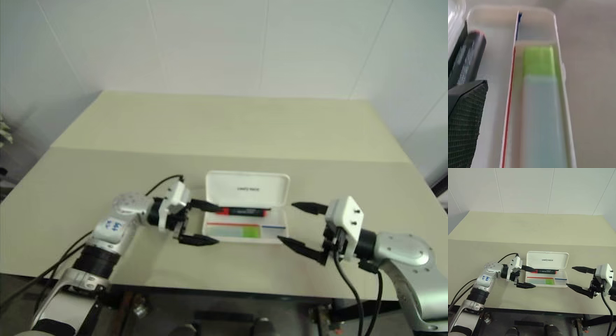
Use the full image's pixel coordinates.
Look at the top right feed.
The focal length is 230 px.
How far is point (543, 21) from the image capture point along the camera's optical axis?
0.813ft

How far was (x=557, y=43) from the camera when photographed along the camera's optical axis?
0.202 metres

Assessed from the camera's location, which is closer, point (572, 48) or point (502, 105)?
point (502, 105)

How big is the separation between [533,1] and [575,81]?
0.150m

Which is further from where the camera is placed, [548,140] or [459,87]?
[548,140]

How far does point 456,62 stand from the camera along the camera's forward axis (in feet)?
0.550

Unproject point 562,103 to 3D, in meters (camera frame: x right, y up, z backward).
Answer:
(0.021, -0.013, -0.158)

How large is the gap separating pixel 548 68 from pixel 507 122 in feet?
0.168

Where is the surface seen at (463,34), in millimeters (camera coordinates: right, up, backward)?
(-58, 43, -200)

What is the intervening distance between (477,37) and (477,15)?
50 mm

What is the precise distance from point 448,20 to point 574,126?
5.36 inches

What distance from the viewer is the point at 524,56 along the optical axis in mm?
185

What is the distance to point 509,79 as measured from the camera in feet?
0.614

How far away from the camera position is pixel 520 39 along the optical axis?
22.4cm

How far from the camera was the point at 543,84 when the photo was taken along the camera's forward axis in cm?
16.6

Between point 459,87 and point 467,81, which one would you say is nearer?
point 459,87

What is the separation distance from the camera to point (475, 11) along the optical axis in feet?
0.755
